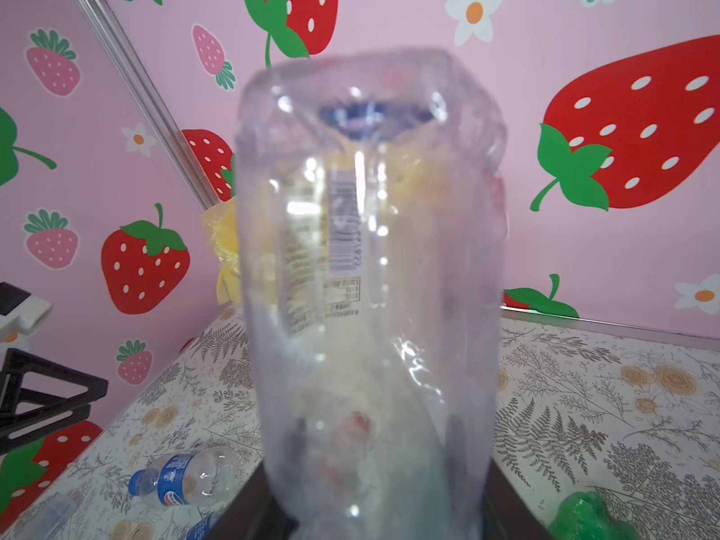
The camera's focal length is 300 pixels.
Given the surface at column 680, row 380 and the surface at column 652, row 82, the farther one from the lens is the surface at column 680, row 380.
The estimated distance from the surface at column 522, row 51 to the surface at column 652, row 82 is 5.2 inches.
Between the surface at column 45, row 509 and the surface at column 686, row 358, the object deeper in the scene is the surface at column 45, row 509.
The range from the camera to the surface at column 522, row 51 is 12.8 inches.
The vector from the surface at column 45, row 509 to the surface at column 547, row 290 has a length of 33.1 inches.
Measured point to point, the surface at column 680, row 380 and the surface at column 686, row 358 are 1.4 inches apart.
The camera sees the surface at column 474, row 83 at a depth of 14.5 inches.
